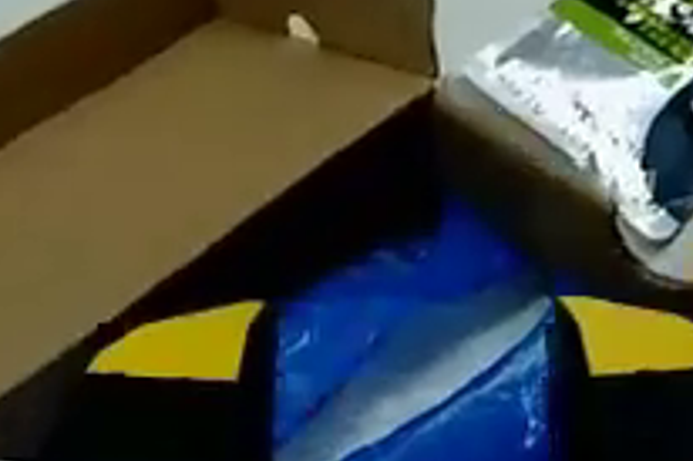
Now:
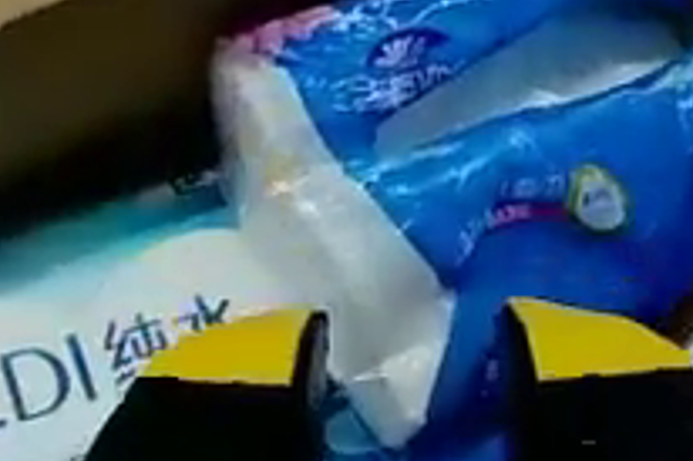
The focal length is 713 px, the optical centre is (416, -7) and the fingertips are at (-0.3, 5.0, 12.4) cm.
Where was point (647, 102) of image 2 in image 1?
[486, 407]
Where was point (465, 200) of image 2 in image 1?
out of view
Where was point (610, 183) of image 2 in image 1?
out of view
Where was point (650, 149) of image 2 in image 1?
[490, 455]
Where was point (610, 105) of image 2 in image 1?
[450, 418]
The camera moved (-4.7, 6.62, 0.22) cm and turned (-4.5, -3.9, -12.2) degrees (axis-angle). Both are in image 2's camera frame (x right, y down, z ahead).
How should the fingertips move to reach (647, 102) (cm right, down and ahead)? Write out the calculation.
Match in image 1: (486, 407)
Lens distortion: too large to triangulate
Estimated depth ≈ 15.7 cm
Right of the camera ≈ 5.3 cm
Down from the camera ≈ 2.5 cm
From the fingertips = (right, down, depth) - fingertips = (5.3, 2.5, 15.7) - (-0.3, 5.0, 12.4) = (5.6, -2.5, 3.3) cm
Between the fingers? no
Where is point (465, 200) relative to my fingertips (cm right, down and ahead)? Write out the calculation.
Match in image 1: out of view, so can't triangulate
Estimated depth ≈ 13.0 cm
Right of the camera = (x - centre x) · depth / focal length = (465 - 416) · 13.0 / 713 = 0.9 cm
Down from the camera = (y - centre y) · depth / focal length = (200 - (-7)) · 13.0 / 713 = 3.8 cm
From the fingertips = (right, down, depth) - fingertips = (0.9, 3.8, 13.0) - (-0.3, 5.0, 12.4) = (1.2, -1.2, 0.6) cm
Between the fingers? maybe
